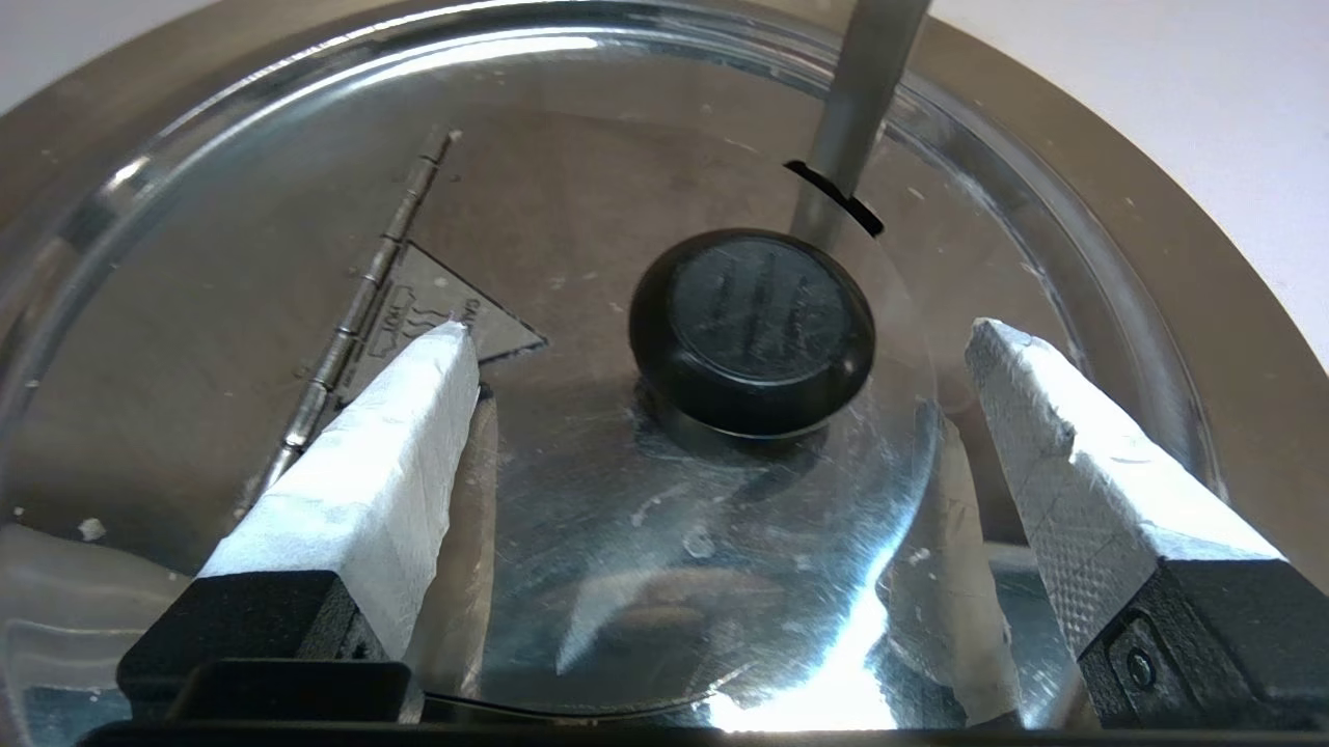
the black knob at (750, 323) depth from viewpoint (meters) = 0.117
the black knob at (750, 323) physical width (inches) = 1.7
